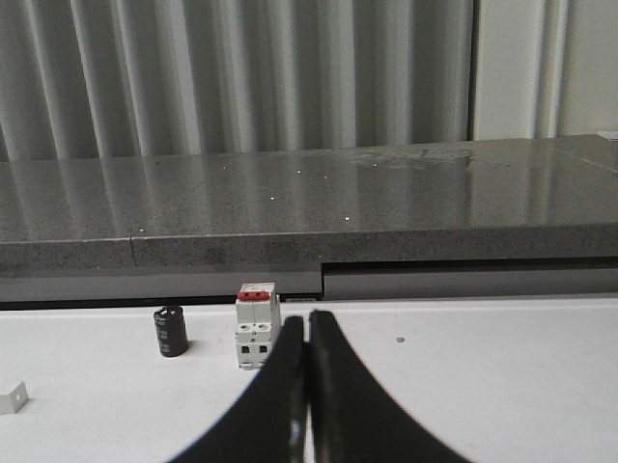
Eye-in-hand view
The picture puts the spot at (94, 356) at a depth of 512 millimetres.
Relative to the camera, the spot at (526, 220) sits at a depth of 562 millimetres.
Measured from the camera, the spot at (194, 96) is 1088 millimetres away.
